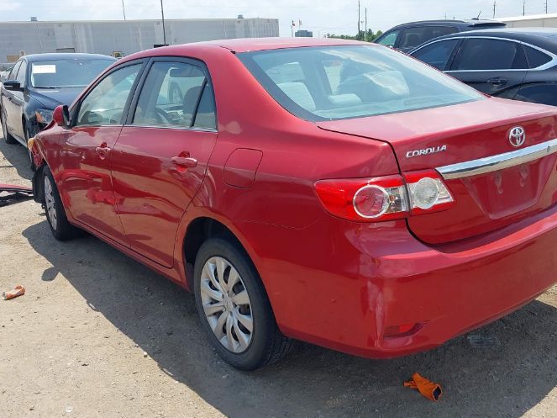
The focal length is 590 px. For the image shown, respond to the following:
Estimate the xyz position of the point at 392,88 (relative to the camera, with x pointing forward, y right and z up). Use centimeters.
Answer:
(324, 63, 66)

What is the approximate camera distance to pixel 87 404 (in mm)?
3032

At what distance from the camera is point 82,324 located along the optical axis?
12.8ft

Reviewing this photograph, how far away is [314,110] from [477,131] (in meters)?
0.78

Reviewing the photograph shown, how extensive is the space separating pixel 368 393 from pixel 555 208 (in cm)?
131

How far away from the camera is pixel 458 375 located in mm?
2980

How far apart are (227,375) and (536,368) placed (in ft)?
5.23

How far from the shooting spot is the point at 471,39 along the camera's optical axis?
7.17 metres

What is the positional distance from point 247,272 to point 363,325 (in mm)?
700

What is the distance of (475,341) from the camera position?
326 cm

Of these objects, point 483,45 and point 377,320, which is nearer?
point 377,320

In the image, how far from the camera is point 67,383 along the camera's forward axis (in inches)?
127

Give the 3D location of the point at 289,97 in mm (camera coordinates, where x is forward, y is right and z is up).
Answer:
(2943, 55, 557)

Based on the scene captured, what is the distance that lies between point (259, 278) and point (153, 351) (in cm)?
103

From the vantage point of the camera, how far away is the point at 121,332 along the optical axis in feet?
12.4

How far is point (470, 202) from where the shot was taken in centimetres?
249

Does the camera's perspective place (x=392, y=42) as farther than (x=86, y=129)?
Yes

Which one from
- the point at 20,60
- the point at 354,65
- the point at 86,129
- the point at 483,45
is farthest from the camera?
the point at 20,60

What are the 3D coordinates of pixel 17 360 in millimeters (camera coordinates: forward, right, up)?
(3519, -1502, -869)

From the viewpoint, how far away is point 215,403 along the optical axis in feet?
9.69

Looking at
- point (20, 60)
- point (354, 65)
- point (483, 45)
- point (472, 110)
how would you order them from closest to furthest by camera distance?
point (472, 110), point (354, 65), point (483, 45), point (20, 60)

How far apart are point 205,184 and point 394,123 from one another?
3.33ft

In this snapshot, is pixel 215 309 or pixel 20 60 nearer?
pixel 215 309
